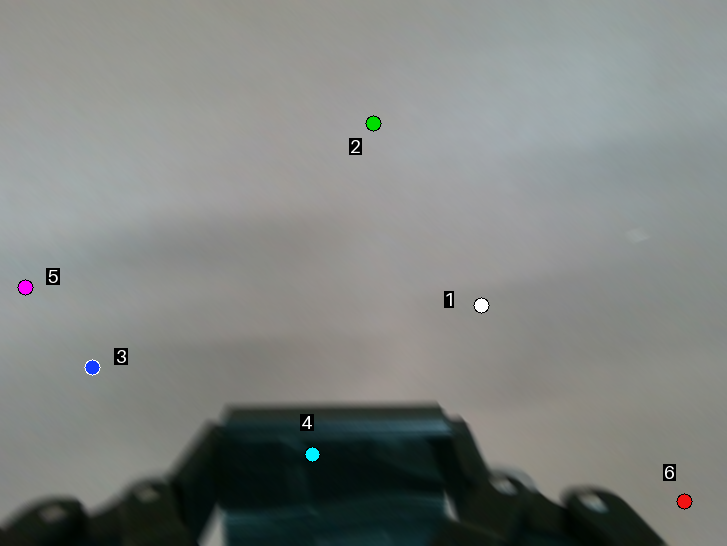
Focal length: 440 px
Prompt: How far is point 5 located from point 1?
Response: Around 0.301 meters.

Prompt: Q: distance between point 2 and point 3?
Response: Around 0.248 meters.

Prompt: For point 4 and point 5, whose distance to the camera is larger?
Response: Point 5.

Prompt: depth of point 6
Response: Around 0.341 meters.

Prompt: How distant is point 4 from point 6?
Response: Around 0.360 meters.

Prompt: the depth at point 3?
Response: Around 0.297 meters.

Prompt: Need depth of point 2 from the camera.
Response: Around 0.274 meters.

